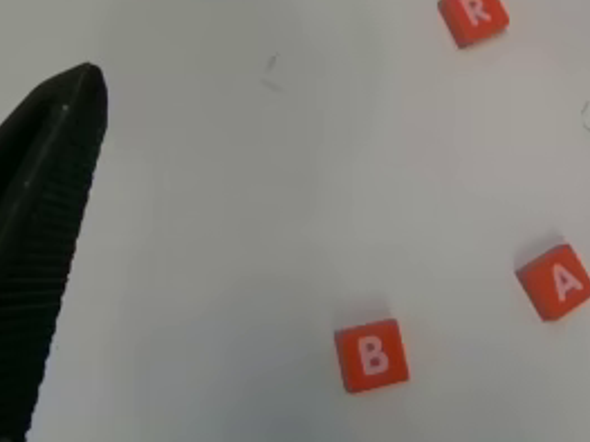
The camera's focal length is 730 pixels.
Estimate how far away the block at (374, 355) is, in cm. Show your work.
Actual span ≈ 3.1 cm
Edge pixels: (339, 364), (402, 349)
Span in the image = sqrt((402 - 339)^2 + (364 - 349)^2) = 65 px
Distance = focal length * actual span / span in the image = 730 * 3.1 / 65 = 34.8 cm
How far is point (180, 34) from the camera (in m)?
0.39
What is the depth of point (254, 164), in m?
0.38
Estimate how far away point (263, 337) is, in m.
0.35
